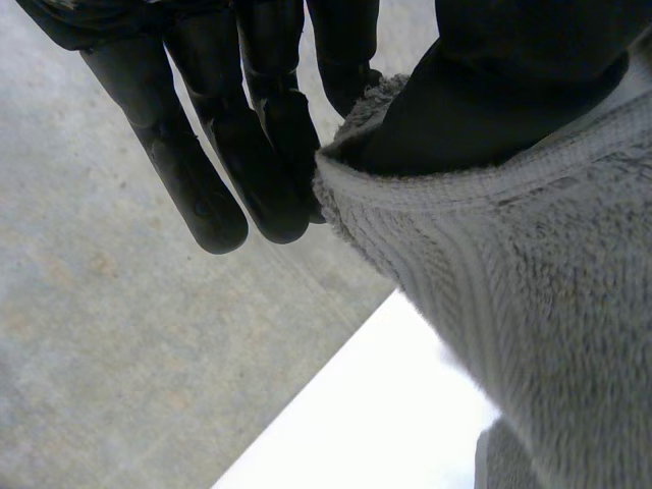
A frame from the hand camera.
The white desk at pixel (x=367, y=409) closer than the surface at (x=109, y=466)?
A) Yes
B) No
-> A
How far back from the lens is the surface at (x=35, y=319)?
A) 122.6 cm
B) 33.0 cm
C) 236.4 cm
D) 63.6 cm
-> D
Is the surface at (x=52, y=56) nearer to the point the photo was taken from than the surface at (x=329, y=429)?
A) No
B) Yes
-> A
